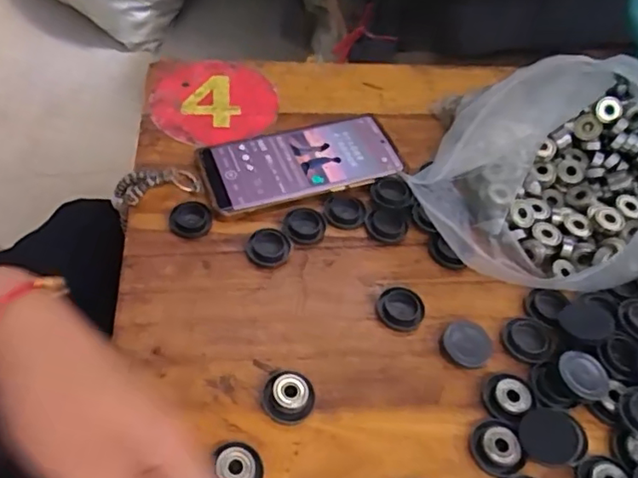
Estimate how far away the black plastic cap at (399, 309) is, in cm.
41.5
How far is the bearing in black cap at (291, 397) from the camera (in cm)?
37.4
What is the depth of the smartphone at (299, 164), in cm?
49.1
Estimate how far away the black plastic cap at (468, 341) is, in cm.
40.2
